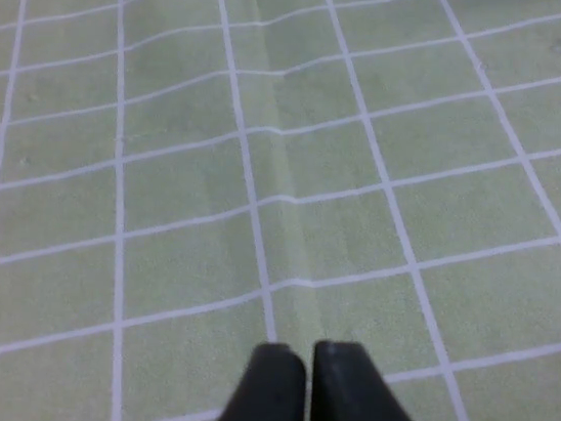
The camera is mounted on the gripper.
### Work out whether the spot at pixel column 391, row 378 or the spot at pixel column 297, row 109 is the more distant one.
The spot at pixel column 297, row 109, I'd say.

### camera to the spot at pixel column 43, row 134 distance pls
I'd say 0.365 m.

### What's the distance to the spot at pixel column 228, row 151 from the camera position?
Looks like 0.340 m.

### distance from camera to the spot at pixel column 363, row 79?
Maybe 0.361 m.

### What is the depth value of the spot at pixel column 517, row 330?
The camera is 0.265 m from the spot at pixel column 517, row 330.

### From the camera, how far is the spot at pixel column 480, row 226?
Around 0.296 m.

